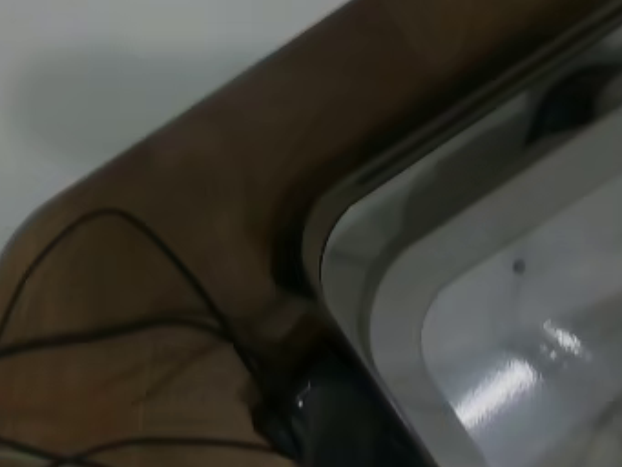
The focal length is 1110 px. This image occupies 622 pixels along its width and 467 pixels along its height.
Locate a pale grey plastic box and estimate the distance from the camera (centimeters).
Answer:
(570, 270), 95.5 centimeters

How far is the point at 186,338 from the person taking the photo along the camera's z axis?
1.35 meters

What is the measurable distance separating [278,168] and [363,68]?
162mm

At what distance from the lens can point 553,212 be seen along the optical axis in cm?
95.3

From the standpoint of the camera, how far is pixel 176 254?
133.9cm

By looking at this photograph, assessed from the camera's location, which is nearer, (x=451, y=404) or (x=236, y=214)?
(x=451, y=404)

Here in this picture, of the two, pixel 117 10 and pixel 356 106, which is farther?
pixel 356 106

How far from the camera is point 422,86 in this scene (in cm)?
138.5

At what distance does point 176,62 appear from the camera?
1.076 ft

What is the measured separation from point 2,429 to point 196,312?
0.27m

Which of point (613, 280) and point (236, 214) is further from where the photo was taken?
point (236, 214)

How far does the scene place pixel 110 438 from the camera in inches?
52.93

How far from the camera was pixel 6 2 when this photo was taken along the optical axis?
0.32m

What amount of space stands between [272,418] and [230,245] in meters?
0.22

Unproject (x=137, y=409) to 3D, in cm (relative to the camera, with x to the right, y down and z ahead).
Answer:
(-21.0, 21.4, 134.8)

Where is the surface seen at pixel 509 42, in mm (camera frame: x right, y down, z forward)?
(244, -236, 1403)

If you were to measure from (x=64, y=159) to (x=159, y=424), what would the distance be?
1068 millimetres

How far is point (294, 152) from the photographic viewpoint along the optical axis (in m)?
1.36
